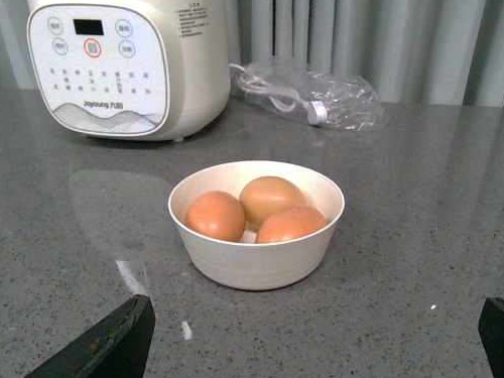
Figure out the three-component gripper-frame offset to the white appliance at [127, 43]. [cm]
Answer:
left by 15.9, up by 2.1, forward by 35.6
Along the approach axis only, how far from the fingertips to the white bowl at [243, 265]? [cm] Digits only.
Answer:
11.8
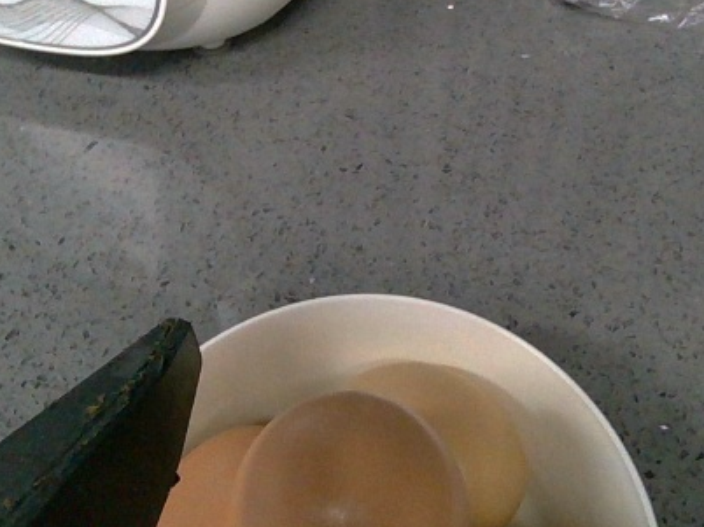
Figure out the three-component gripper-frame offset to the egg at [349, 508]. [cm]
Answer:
left by 1.8, down by 2.7, back by 0.8
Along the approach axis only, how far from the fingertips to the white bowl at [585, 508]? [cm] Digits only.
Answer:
2.1
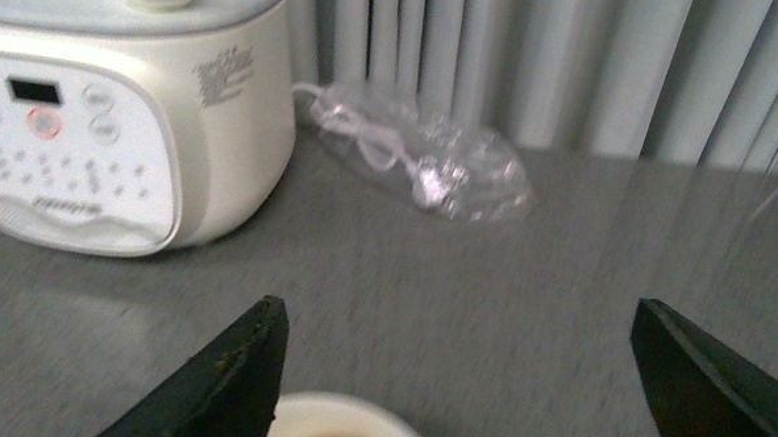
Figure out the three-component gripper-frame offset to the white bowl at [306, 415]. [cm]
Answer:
left by 5.4, down by 13.5, forward by 7.8
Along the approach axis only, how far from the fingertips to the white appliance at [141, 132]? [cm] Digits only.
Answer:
20.7
